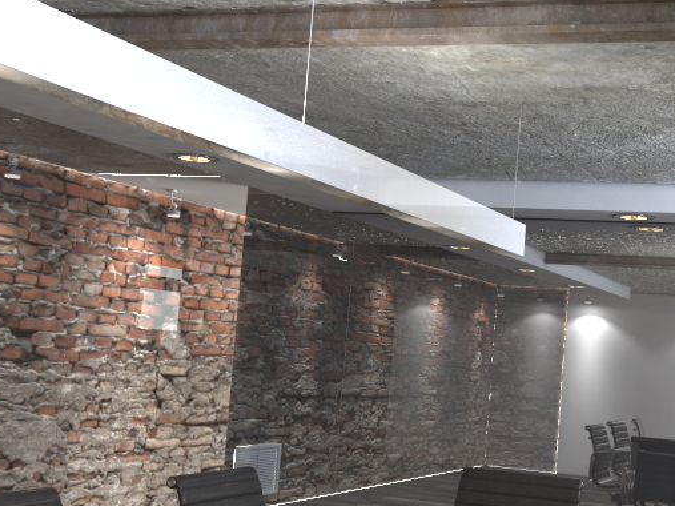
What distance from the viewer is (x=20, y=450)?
5294 mm

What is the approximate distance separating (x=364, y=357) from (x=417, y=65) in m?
3.04

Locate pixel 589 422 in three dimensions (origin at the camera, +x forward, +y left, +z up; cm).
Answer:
(593, -128, -87)

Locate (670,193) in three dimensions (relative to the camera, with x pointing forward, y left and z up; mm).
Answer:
(5467, -1571, 283)

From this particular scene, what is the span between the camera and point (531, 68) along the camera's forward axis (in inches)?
141

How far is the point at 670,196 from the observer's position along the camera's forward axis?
5.46 meters

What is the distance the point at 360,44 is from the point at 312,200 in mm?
3084

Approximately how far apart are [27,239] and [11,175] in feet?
0.95

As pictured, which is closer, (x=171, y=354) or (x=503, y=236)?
(x=503, y=236)

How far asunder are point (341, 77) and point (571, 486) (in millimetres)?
1714

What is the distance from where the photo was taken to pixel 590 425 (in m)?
5.92

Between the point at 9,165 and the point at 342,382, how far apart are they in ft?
7.33

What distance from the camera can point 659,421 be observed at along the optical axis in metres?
5.77

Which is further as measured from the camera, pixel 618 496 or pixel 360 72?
pixel 618 496

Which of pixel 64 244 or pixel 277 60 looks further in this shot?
pixel 64 244

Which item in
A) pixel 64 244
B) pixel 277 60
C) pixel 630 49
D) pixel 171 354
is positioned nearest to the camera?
pixel 630 49

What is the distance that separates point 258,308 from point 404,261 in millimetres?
924

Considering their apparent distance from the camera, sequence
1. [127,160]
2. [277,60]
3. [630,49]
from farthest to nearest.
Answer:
[127,160] > [277,60] > [630,49]

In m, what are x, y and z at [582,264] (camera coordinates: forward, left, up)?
(6.03, -1.27, -0.06)

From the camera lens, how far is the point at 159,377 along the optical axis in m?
6.21

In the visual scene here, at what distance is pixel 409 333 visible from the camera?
252 inches

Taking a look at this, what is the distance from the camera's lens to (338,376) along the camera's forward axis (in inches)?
258

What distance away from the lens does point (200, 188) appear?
649 centimetres
